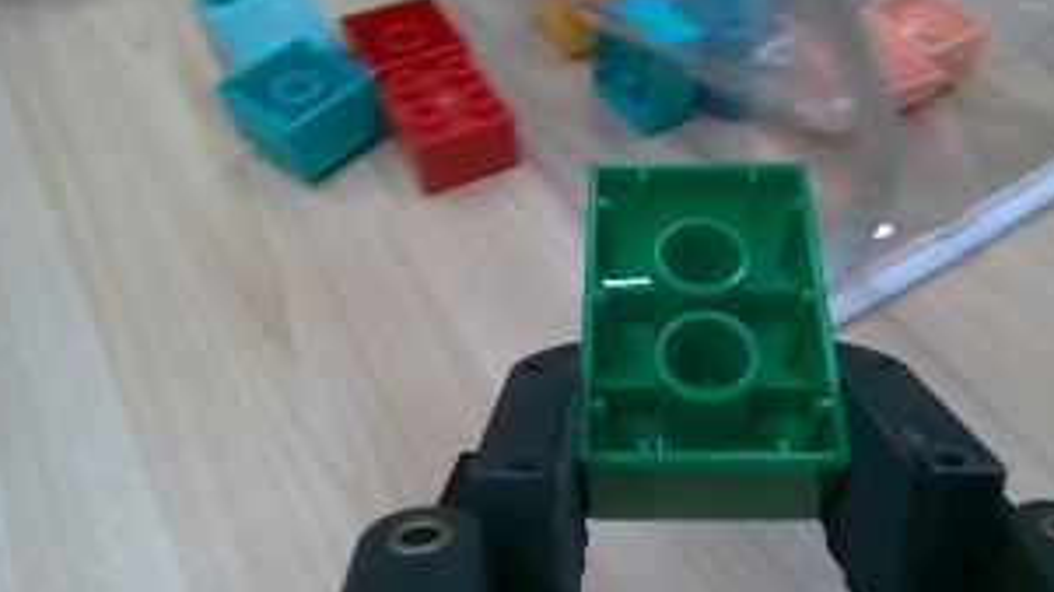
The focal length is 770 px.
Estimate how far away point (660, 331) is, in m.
0.10
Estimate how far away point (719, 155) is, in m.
0.24
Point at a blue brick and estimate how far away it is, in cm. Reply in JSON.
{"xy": [299, 96], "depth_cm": 22.5}
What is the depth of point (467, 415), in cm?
18.4
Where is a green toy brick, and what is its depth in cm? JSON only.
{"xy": [709, 411], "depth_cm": 8.6}
